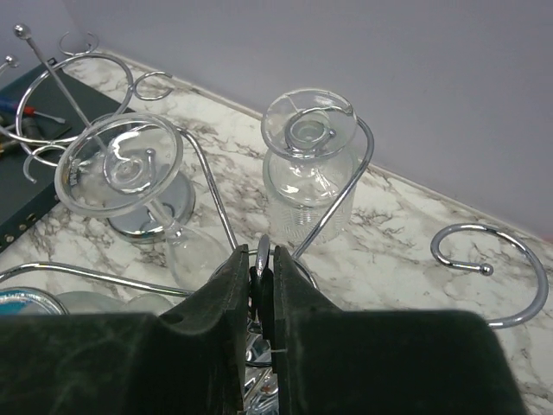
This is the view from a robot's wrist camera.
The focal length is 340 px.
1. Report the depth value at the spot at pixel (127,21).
27.4 inches
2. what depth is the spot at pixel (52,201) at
22.4 inches
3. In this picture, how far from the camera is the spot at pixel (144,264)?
20.5 inches
